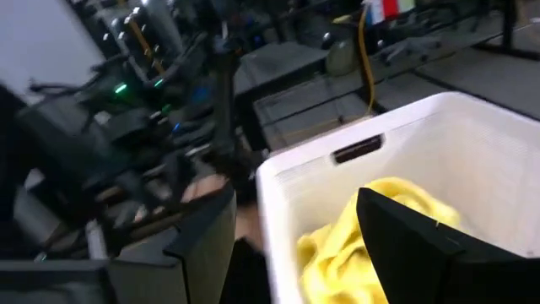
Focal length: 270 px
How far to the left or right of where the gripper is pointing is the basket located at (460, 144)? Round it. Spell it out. twenty-six centimetres to the right
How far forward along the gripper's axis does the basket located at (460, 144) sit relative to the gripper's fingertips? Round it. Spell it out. twenty-eight centimetres
